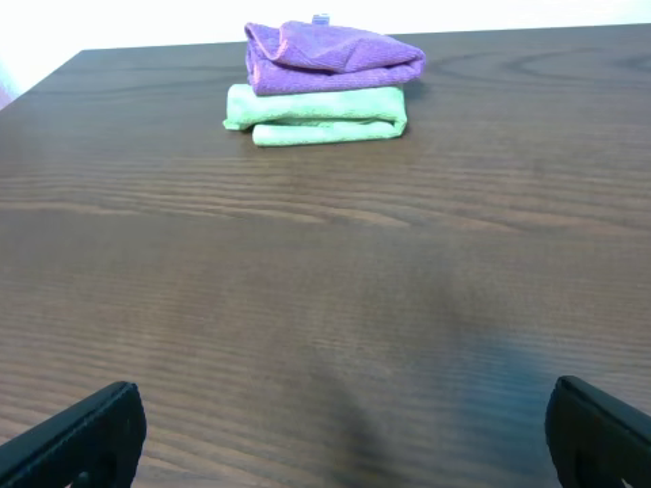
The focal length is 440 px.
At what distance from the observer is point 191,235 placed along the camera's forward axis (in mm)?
339

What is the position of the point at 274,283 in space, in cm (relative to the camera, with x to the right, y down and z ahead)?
(-3.4, 2.6, 29.3)

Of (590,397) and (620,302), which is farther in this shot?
(620,302)

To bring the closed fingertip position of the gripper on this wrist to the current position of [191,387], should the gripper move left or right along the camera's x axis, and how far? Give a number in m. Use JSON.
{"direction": "left", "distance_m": 0.077}

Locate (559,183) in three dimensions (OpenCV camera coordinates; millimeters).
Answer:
(175, -45, 323)

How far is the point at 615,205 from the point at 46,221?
0.45 m

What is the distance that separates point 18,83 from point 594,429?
0.94 meters

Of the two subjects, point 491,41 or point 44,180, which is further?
point 491,41

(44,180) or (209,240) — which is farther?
(44,180)

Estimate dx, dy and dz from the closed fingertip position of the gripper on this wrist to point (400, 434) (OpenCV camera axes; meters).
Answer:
(0.035, 0.060, 0.120)

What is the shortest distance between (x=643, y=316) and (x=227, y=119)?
372mm

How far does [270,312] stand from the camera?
278 millimetres

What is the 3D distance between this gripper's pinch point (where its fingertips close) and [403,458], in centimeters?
13.6

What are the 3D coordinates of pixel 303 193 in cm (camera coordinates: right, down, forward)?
(-1.8, -4.1, 35.6)

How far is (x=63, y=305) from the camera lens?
0.31 m

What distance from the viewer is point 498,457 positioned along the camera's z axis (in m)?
0.20

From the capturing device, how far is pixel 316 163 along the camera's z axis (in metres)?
0.38

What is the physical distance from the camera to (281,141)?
402 mm

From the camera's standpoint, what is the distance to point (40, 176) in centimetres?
42.8

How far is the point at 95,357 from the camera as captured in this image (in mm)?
273

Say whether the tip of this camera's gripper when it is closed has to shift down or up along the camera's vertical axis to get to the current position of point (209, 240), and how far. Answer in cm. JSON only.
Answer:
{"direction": "up", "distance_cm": 3.7}

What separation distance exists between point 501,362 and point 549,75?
0.34 metres

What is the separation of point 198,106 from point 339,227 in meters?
0.26

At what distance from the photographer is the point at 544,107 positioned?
39.6cm

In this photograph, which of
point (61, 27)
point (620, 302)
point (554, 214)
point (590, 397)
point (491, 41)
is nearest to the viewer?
point (590, 397)

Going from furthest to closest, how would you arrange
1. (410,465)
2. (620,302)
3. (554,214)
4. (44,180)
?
(44,180), (554,214), (620,302), (410,465)

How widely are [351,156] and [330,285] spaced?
142 millimetres
